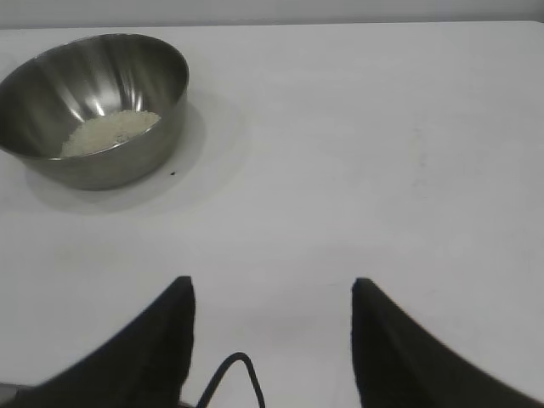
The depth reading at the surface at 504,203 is 392 millimeters.
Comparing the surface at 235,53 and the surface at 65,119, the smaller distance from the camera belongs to the surface at 65,119.
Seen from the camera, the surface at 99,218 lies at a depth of 416 millimeters.
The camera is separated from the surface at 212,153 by 465 millimeters.
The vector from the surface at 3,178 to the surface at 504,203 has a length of 494 millimeters.
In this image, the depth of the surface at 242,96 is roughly 529 millimeters.
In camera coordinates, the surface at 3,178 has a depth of 461 millimeters.
